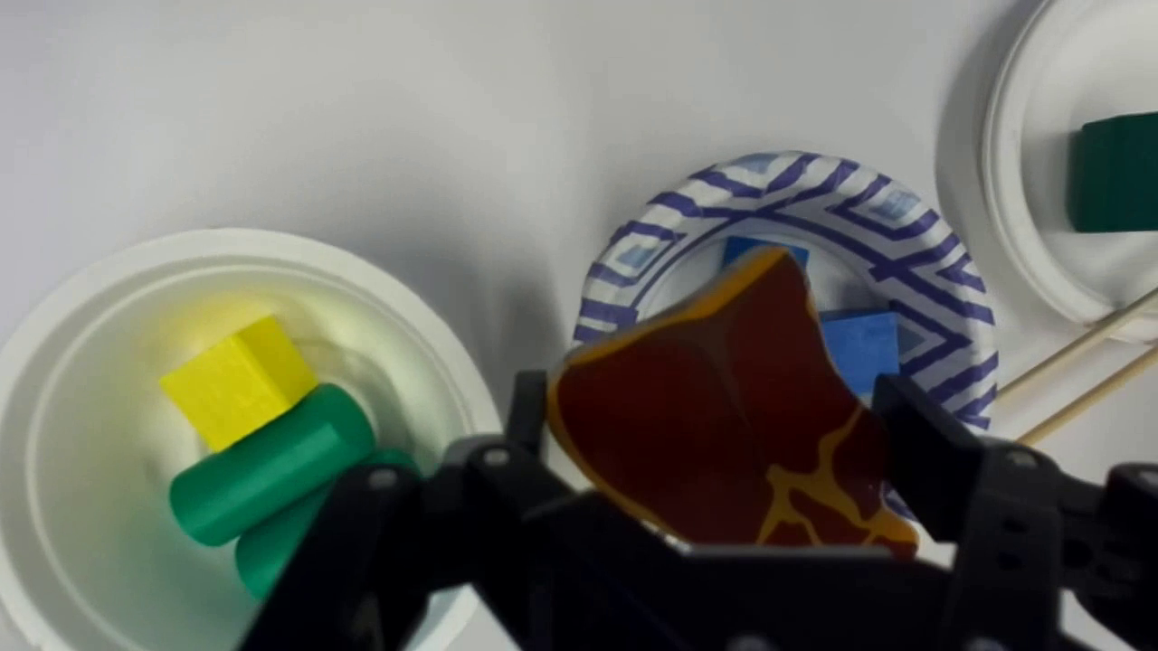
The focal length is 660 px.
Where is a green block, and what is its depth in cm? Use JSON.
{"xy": [1111, 202], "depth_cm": 24.8}
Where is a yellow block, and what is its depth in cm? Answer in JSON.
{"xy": [239, 385], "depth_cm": 21.1}
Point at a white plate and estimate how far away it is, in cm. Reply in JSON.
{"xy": [1079, 73], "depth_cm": 25.9}
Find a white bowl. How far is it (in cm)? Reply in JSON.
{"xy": [114, 586], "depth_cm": 21.4}
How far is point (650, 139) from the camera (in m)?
0.253
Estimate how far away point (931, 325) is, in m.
0.240
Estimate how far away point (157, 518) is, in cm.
23.2
